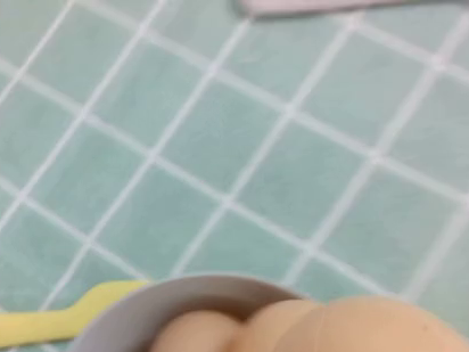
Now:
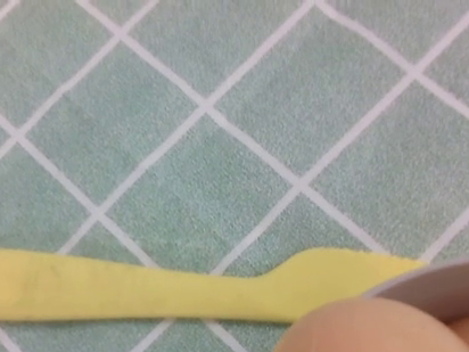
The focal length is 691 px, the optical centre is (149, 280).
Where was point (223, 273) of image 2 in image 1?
[46, 309]
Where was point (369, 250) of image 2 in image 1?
[136, 279]
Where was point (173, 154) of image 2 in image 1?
[5, 232]
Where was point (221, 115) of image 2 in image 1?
[33, 201]
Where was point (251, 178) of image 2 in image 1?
[57, 241]
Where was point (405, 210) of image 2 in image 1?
[154, 249]
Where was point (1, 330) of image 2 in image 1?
out of view
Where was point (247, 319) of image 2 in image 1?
[62, 338]
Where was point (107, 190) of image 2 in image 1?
out of view
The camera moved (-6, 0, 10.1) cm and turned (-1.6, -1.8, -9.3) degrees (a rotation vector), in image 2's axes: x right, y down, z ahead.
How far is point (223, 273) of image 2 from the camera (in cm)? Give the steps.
Same point in image 1: (46, 309)
Lens distortion: small
Corrected for the turn = (46, 309) rotated by (1.6, 1.8, 9.3) degrees = (66, 274)
Shift in x = 66 - 223 = -157 px
Pixels from centre = 66 - 149 = -83 px
Depth = (focal length * move right - pixels from centre * move ahead) / shift = (691 * (-6) - (-83) * 10.1) / (-157) = (-4146 - (-838.3)) / (-157) = -3307.7 / (-157) = 21.1 cm
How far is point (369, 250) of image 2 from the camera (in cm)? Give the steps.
Same point in image 1: (136, 279)
Lens distortion: small
Corrected for the turn = (136, 279) rotated by (1.6, 1.8, 9.3) degrees = (160, 259)
Shift in x = 160 - 369 = -209 px
Pixels from centre = 160 - 149 = 11 px
Depth = (focal length * move right - pixels from centre * move ahead) / shift = (691 * (-6) - 11 * 10.1) / (-209) = (-4146 - 111.1) / (-209) = -4257.1 / (-209) = 20.4 cm
